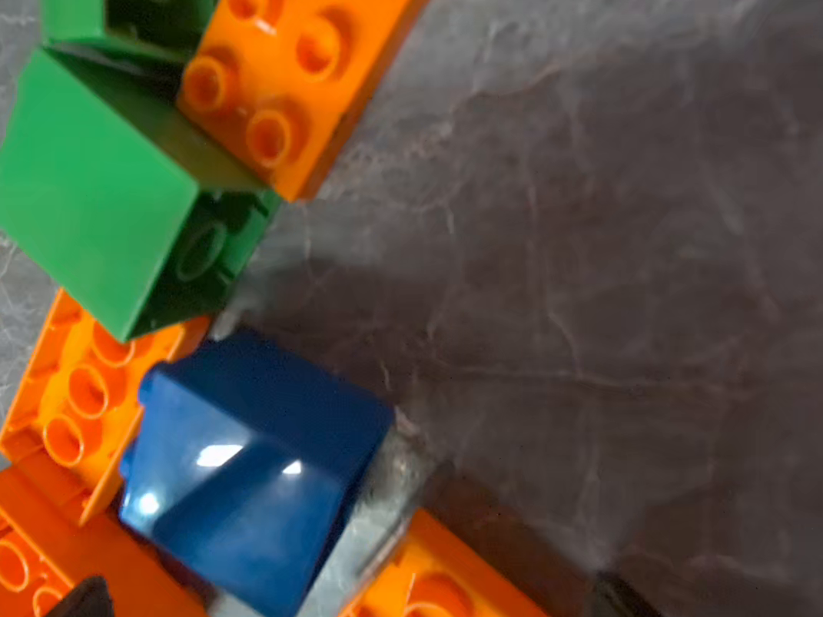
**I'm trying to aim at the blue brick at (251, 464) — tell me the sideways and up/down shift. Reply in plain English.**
It needs 14 mm to the left and 27 mm up.

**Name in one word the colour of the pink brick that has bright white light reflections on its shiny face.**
Blue

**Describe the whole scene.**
Several glossy plastic toy bricks in different colours lie in a loose cluster on a dark grey, marble-like surface with pale veins. They are mostly along the left side and bottom of the view, some showing studs and others their hollow undersides. The right side of the surface is mostly empty, and dark tips show at the bottom edge.

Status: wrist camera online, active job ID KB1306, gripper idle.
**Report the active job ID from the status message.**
KB1306

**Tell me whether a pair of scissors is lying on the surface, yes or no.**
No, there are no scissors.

